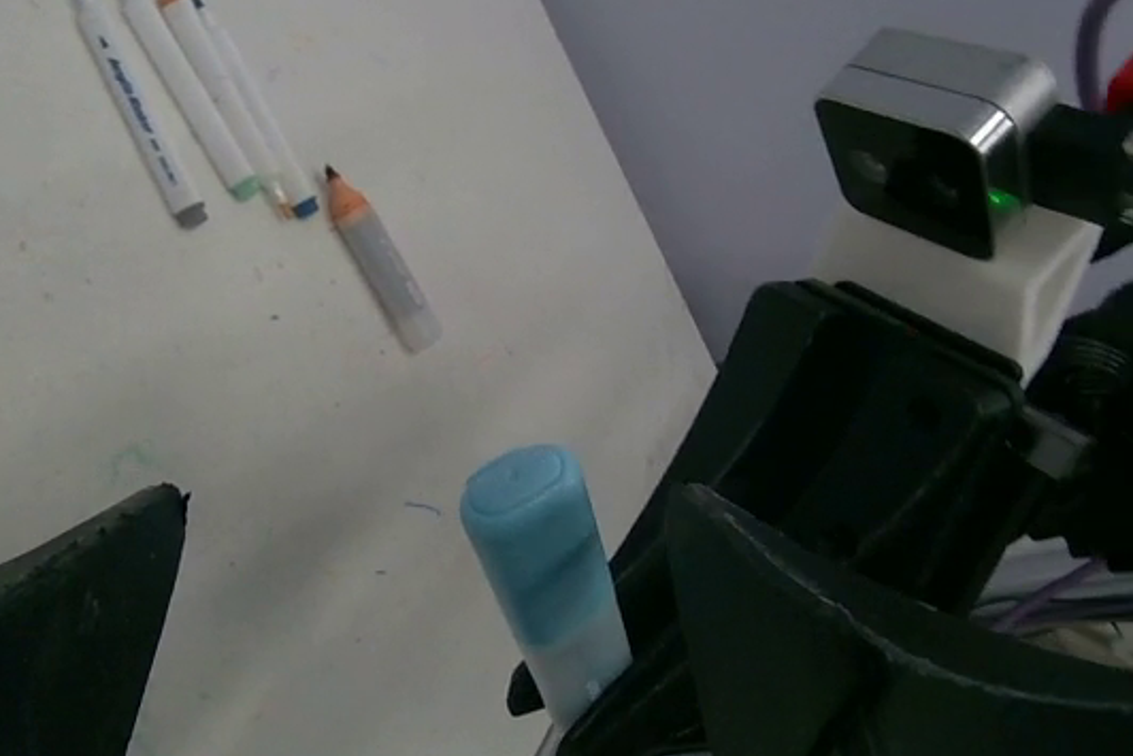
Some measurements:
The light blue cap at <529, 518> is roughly 2 centimeters across.
